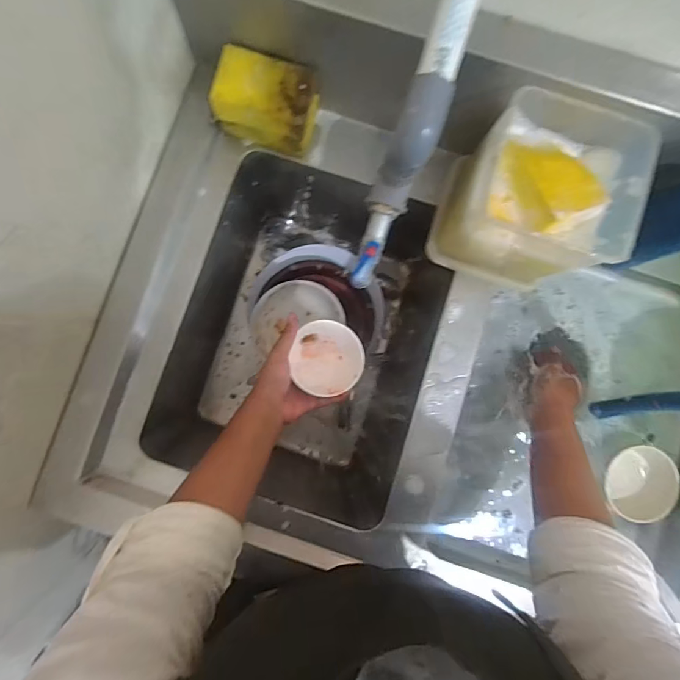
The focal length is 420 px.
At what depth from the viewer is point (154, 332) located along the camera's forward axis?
0.497 meters

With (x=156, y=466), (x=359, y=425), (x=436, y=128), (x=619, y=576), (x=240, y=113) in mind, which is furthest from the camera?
(x=359, y=425)

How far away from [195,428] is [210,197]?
394 millimetres

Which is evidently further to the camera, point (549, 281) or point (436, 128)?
point (549, 281)

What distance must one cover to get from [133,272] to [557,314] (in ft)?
1.829

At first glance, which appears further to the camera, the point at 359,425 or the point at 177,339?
the point at 359,425

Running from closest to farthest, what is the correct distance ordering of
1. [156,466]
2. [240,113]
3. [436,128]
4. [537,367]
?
[436,128]
[240,113]
[156,466]
[537,367]

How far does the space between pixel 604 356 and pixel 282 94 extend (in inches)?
20.86

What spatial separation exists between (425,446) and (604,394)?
26.2 centimetres

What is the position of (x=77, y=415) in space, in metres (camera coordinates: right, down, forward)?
(-0.312, 0.087, 0.478)

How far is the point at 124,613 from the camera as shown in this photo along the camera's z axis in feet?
0.887

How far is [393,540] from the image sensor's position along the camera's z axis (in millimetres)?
515

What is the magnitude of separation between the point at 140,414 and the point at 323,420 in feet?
1.186

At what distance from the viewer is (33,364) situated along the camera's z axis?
1.278 feet

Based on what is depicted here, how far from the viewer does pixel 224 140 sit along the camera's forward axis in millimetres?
506

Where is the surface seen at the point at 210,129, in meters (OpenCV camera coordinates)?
(-0.166, -0.269, 0.498)

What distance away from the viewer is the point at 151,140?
0.446 metres

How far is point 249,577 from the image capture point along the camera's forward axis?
1.638ft

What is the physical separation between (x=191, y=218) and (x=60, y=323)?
192 millimetres

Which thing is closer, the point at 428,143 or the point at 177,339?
the point at 428,143

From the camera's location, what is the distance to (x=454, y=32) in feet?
0.785

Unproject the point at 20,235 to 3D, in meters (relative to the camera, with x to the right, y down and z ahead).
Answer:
(-0.250, -0.083, 0.300)

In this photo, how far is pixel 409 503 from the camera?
1.719 feet
